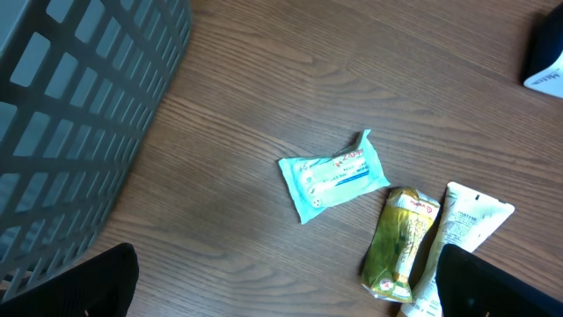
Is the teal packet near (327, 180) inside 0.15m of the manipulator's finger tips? no
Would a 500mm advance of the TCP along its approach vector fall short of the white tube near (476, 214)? no
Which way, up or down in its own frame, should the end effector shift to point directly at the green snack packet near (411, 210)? down
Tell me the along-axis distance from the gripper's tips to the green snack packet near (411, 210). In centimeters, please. around 20.9cm
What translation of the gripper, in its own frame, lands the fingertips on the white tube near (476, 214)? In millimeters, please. 244mm to the right, 147mm down and 220mm forward
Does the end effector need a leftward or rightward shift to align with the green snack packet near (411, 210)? right
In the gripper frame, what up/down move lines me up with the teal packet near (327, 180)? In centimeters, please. 10.6cm down
